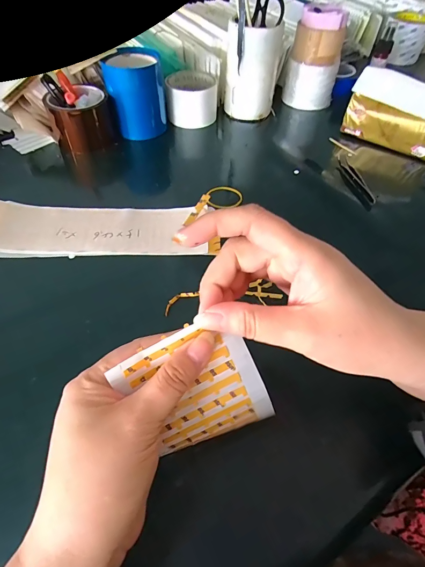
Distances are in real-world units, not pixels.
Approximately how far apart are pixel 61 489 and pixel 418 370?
0.199 metres

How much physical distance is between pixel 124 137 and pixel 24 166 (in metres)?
0.185

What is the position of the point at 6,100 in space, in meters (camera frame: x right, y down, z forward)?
(-0.303, -0.269, 0.465)

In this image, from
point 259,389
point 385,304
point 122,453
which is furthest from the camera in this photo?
point 259,389

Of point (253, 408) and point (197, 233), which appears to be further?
point (253, 408)

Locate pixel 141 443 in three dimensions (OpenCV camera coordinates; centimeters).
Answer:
(-3.5, 8.0, 15.9)

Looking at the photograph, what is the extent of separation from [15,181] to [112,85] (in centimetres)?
24.2

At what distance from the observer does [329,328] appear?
167mm

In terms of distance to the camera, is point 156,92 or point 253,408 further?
point 156,92

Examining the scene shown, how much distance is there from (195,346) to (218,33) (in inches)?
24.52

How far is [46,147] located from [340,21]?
0.502 m

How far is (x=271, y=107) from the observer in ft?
1.858

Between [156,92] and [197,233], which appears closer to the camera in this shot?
[197,233]

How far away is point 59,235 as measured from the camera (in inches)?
14.88

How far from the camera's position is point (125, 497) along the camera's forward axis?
0.149 m

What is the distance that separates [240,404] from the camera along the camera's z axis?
20.4cm

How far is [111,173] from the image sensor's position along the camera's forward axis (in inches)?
21.64

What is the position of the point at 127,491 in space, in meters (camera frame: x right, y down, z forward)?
(-0.040, 0.098, 0.150)

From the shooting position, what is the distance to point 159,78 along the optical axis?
18.76 inches

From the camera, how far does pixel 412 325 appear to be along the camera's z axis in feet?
0.572

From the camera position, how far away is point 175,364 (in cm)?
18.0

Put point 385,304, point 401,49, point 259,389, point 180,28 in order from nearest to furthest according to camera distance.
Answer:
point 385,304, point 259,389, point 180,28, point 401,49

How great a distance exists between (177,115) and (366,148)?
1.059 ft
